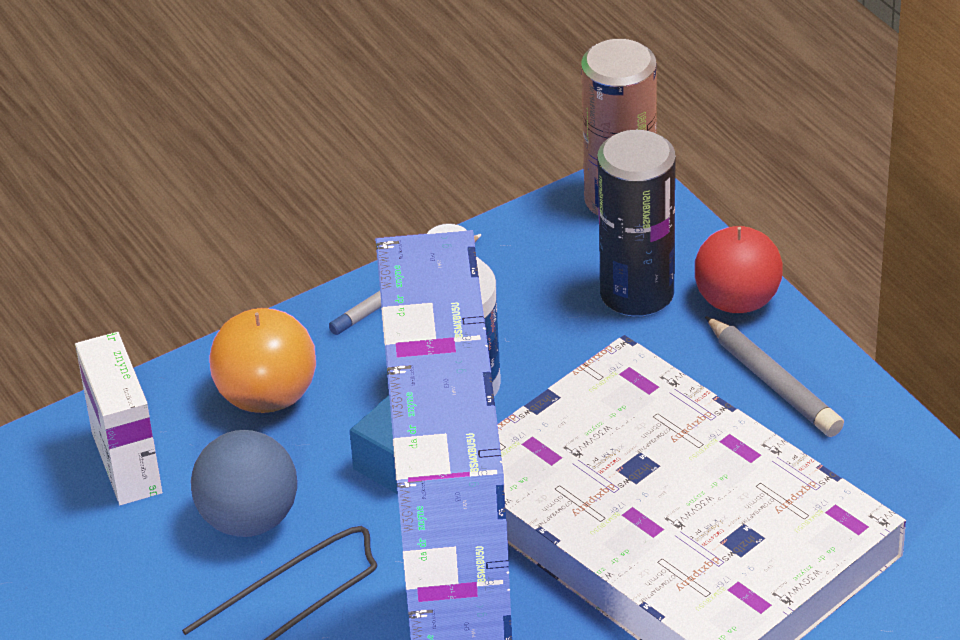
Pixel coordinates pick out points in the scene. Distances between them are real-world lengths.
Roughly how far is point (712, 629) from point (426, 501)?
0.32 metres

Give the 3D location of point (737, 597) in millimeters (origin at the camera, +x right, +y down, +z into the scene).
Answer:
(161, 173, 1787)

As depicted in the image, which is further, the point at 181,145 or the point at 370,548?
the point at 181,145

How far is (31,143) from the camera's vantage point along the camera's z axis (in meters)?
3.39

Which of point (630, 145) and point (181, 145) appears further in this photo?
point (181, 145)

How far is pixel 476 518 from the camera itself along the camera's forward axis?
5.010 feet

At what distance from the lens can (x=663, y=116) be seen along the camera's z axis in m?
3.38

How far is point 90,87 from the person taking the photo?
346.8 cm

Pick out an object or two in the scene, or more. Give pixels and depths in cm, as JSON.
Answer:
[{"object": "marker", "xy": [777, 378], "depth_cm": 195.7}, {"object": "ball", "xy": [244, 483], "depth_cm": 184.1}]

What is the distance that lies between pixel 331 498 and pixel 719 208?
4.646ft

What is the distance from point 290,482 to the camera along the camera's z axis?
1861 millimetres

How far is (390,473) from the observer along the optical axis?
1900 mm

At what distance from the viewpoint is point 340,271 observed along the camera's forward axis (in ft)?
10.51

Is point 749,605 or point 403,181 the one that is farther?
point 403,181

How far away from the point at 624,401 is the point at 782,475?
0.12 meters

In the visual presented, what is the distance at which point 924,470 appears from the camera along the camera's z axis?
1.91m

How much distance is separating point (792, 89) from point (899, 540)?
63.88 inches

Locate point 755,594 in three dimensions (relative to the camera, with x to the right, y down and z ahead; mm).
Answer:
(172, 171, 1788)
